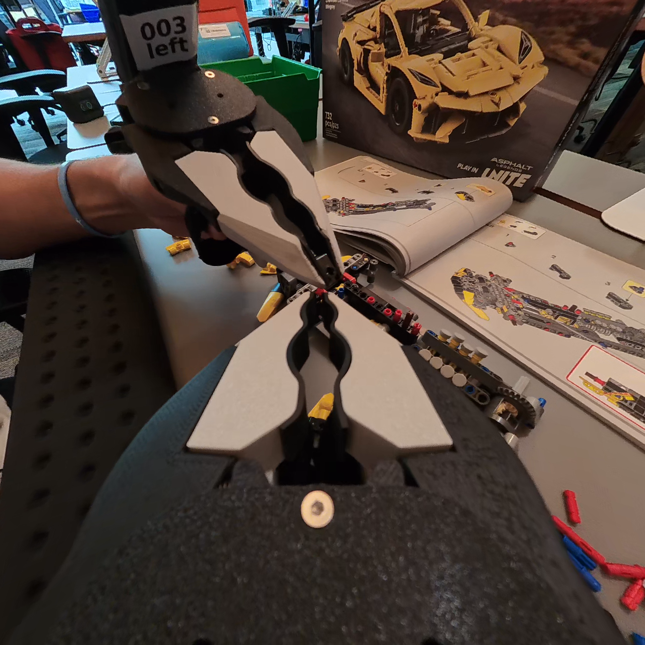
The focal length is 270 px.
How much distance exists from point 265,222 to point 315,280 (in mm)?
39

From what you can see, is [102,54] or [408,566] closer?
[408,566]

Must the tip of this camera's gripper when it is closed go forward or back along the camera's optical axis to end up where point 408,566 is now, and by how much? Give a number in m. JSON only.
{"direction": "back", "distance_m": 0.109}

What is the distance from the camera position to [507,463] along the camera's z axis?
60 millimetres

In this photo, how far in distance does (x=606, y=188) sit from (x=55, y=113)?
174.23 inches

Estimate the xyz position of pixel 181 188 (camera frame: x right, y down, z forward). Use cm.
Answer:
(-7.1, -6.7, 13.6)

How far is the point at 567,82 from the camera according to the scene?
0.278 m

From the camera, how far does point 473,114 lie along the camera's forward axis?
34.7 cm

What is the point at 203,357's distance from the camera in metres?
0.226

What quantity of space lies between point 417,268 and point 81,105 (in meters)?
0.884

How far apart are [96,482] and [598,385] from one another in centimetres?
33.2

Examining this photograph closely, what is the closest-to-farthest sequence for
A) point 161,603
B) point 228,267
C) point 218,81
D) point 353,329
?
point 161,603 → point 353,329 → point 218,81 → point 228,267

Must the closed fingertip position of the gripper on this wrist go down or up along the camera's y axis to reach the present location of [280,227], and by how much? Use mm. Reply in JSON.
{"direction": "up", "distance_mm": 34}

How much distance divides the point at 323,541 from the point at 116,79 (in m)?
1.510

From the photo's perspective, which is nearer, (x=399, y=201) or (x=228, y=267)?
(x=228, y=267)

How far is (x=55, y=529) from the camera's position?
0.138 m

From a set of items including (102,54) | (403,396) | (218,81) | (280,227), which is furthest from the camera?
(102,54)

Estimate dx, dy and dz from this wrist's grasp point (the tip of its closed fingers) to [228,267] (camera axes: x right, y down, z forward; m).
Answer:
(-0.103, -0.046, 0.147)

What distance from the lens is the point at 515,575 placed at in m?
0.042

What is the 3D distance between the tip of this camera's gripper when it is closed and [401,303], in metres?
0.129

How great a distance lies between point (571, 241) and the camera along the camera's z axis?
30.0cm

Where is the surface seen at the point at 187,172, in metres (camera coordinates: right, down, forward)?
(-0.070, -0.078, 0.141)

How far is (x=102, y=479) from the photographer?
5.99 inches

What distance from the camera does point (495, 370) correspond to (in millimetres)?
209

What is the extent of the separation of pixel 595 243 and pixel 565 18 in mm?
218

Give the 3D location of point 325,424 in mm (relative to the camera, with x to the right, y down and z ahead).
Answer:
(2, 69, 182)

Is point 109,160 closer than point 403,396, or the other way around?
point 403,396
